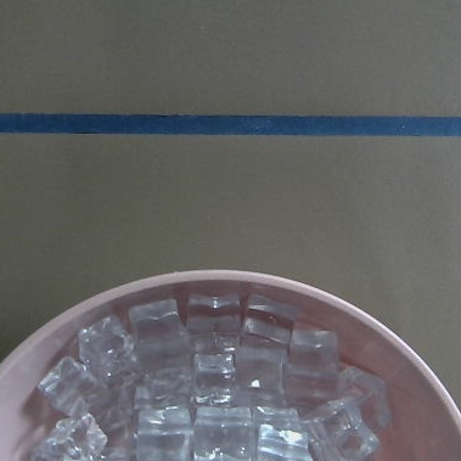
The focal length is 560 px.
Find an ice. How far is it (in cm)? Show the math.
Pixel: (226, 438)
Edges: (195, 437), (256, 440)
Apparent span = √((256 - 195)² + (440 - 437)²) = 61 px
Actual span ≈ 2.6 cm
Distance = focal length × actual span / apparent span = 560 × 2.6 / 61 = 23.9 cm
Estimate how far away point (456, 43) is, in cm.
29.3
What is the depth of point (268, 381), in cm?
24.6
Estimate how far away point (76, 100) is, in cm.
28.9
